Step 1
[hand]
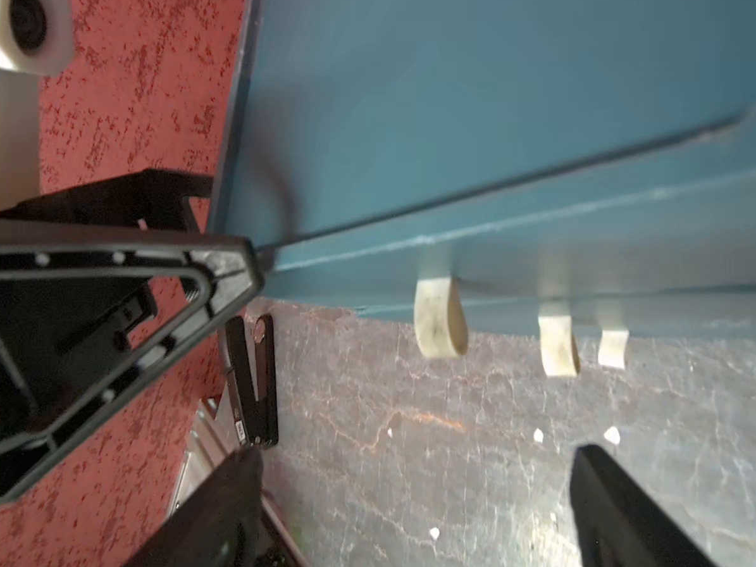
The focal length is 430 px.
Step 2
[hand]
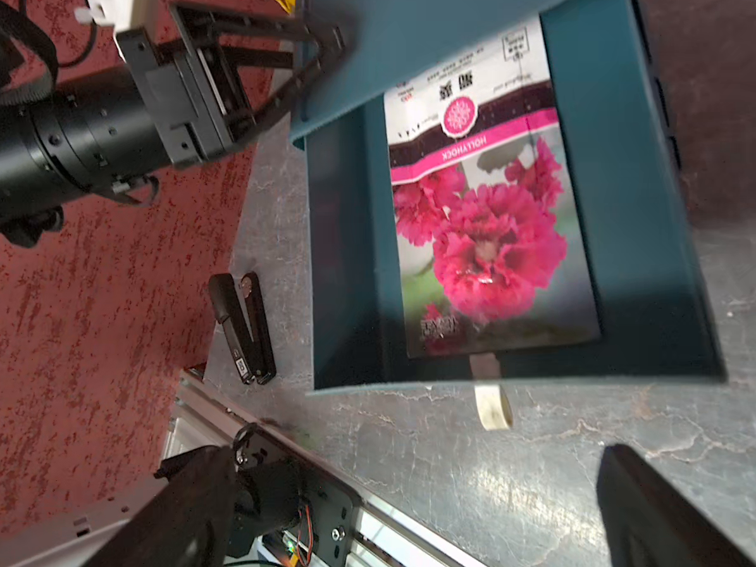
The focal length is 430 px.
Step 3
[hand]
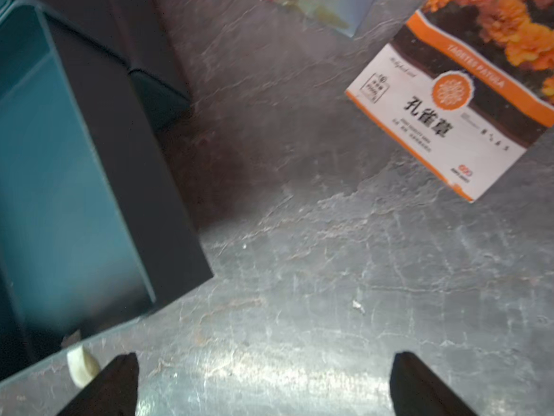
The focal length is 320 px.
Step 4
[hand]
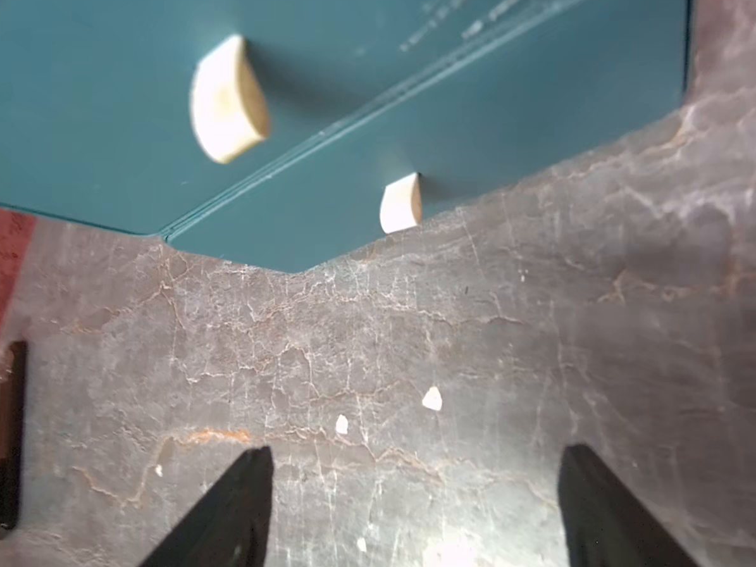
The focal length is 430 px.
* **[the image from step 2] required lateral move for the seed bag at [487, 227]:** Right
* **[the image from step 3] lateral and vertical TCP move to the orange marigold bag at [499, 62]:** Right 0.154 m, up 0.067 m
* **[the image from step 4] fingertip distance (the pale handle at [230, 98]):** 0.085 m
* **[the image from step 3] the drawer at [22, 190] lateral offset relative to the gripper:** Left 0.186 m
